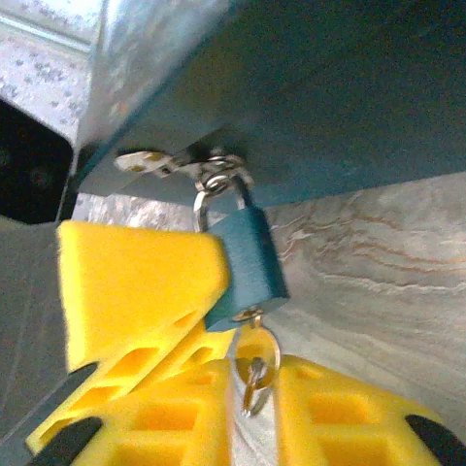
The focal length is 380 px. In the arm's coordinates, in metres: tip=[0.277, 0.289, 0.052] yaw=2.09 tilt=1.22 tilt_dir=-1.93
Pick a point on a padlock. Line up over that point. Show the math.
Padlock: pixel (257, 290)
Going straight down, the gripper lands at: (253, 376)
Offset right in the image ≈ 0.014 m
Offset up in the image ≈ 0.018 m
Image right, in the arm's axes = (cos(yaw), sin(yaw)) = (cos(2.09), sin(2.09)) = (-0.496, 0.868)
Image up, in the arm's axes = (-sin(yaw), cos(yaw)) = (-0.868, -0.496)
Move = offset right × image right + offset up × image up = 0.014 × (-0.496, 0.868) + 0.018 × (-0.868, -0.496) = (-0.023, 0.003) m
Goal = tip + move = (0.277, 0.289) + (-0.023, 0.003) = (0.254, 0.292) m
Length of the move = √((-0.023)² + 0.003²) = 0.023 m
Lined up before moving (within 0.02 m)? 0.023 ≥ 0.02, so no
